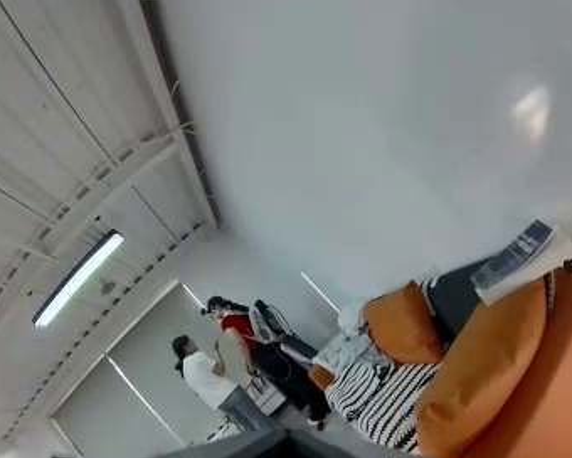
<question>Estimate depth: the spot at pixel x=261, y=315.
(a) 4.0 m (b) 1.9 m (c) 18.3 m (d) 8.6 m</question>
<answer>(b)</answer>
<question>Quick one: depth of the spot at pixel x=458, y=389?
(a) 0.3 m (b) 0.2 m</question>
<answer>(a)</answer>
<question>Work out how far the spot at pixel x=162, y=103 is from the camera's viewpoint.
(a) 0.3 m (b) 1.6 m (c) 0.7 m</question>
<answer>(b)</answer>
